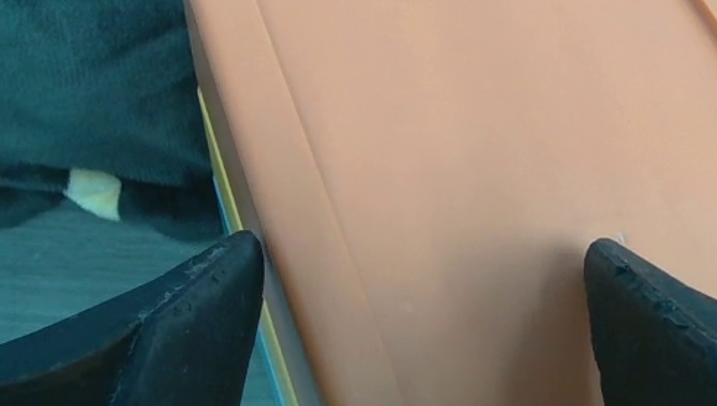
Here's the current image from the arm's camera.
Input: Tell me the distance from the camera to the spot at pixel (170, 392). Round it.
Output: As far as I can tell, the spot at pixel (170, 392) is 10 cm from the camera.
Input: How far is the spot at pixel (170, 392) from the spot at pixel (324, 28)? Round it.
Output: The distance of the spot at pixel (170, 392) from the spot at pixel (324, 28) is about 10 cm.
Input: Is the camera closer to the spot at pixel (9, 34) than to the spot at pixel (665, 207)?
Output: no
Input: Okay, the spot at pixel (18, 106) versus the spot at pixel (324, 28): which one's closer to the camera?
Output: Checking the spot at pixel (18, 106) against the spot at pixel (324, 28), the one with less depth is the spot at pixel (324, 28).
Input: How far is the spot at pixel (236, 113) from me, looking through this camera? Round it.
Output: The distance between the lens and the spot at pixel (236, 113) is 15 cm.
Input: For the log: distance between the spot at pixel (18, 106) and the spot at pixel (665, 207)? Round it.
Output: The vector from the spot at pixel (18, 106) to the spot at pixel (665, 207) has a length of 24 cm.
Input: Please report the distance between the lens and the spot at pixel (577, 222). Round it.
Output: In this image, the depth of the spot at pixel (577, 222) is roughly 15 cm.
Input: Between the spot at pixel (9, 34) and the spot at pixel (236, 113), how far is it? Round it.
Output: A string stretched from the spot at pixel (236, 113) to the spot at pixel (9, 34) would measure 14 cm.
